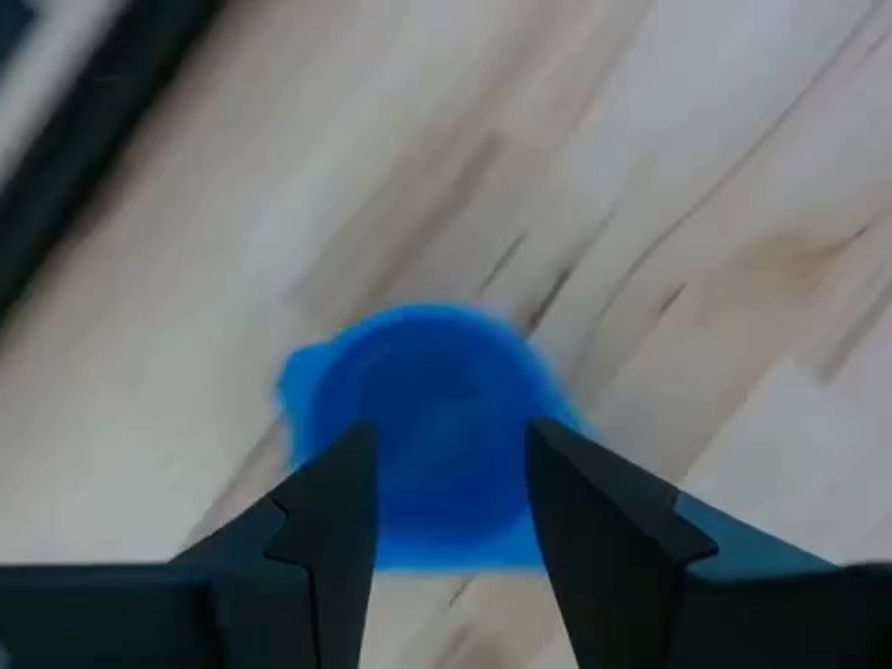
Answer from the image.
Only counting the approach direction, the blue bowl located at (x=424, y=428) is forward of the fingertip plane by 60 millimeters.
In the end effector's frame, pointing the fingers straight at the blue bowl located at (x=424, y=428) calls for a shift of 2 millimeters left and 28 millimeters down.
